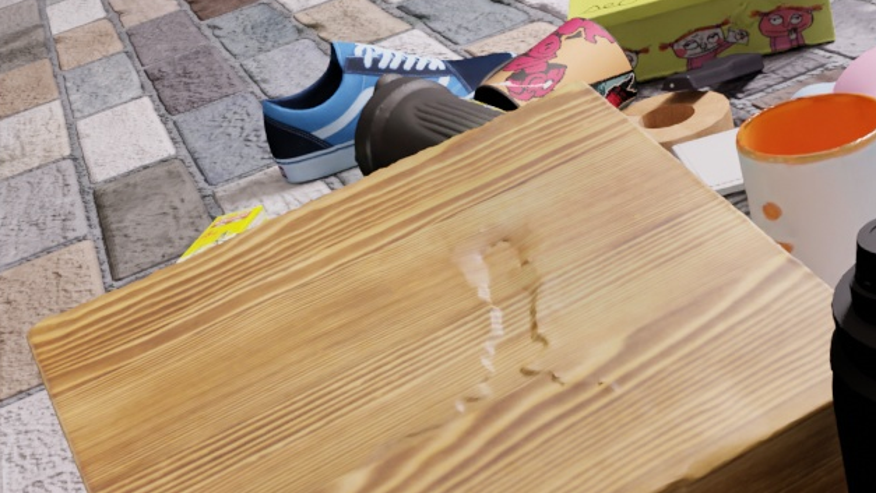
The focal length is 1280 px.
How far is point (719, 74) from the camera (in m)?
1.00
